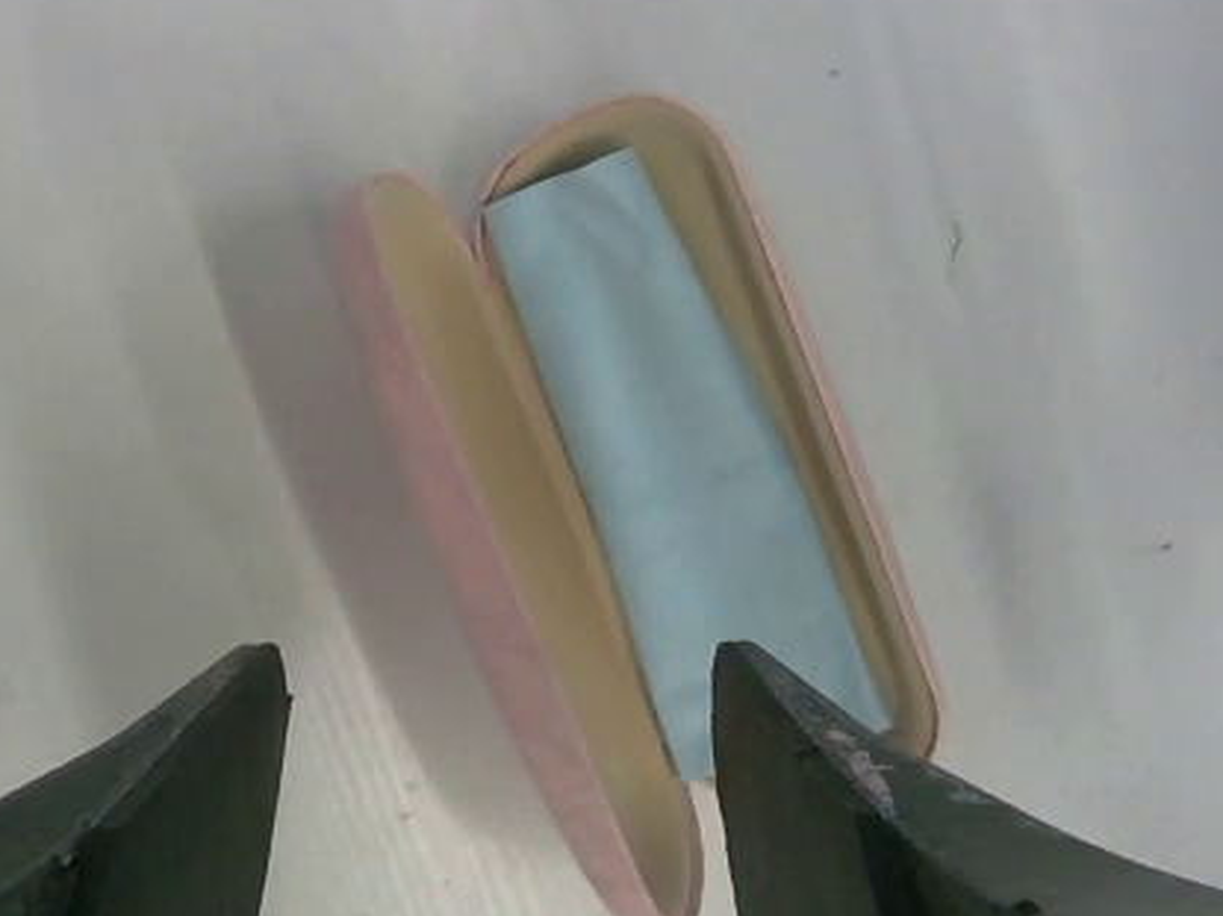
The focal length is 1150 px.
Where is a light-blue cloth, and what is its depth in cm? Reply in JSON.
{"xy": [679, 455], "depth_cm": 24.7}
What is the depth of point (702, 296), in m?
0.24
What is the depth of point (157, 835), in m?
0.09
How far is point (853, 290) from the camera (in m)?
0.30
